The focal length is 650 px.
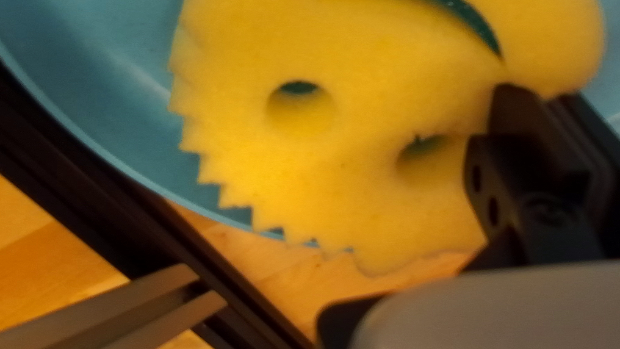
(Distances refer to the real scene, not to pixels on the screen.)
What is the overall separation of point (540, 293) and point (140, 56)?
13.3 centimetres

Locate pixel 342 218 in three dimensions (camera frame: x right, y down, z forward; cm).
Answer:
(0.8, 1.1, 17.3)

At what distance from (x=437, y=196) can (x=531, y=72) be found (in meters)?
0.040

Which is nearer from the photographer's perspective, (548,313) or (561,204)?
(548,313)

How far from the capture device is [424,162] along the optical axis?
0.551 ft

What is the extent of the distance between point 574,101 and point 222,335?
157 millimetres

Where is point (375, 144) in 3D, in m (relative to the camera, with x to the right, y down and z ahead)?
(0.016, -0.008, 0.160)

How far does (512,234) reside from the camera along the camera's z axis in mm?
113

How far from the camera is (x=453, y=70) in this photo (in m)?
0.147

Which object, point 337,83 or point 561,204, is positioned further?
point 337,83

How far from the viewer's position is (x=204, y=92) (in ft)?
0.494

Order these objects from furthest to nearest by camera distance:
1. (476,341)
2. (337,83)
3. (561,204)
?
(337,83) > (561,204) > (476,341)

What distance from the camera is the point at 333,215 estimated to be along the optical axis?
6.81 inches

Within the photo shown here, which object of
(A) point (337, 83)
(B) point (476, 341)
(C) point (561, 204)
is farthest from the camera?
(A) point (337, 83)

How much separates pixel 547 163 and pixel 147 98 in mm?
110

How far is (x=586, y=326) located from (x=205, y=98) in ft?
0.333

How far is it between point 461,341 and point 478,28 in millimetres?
92

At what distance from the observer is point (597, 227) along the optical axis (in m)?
0.121

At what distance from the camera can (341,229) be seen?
176 millimetres

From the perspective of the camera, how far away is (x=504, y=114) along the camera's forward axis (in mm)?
145

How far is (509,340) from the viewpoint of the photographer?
72mm

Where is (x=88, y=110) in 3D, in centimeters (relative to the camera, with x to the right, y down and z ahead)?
(-6.0, -1.7, 17.0)
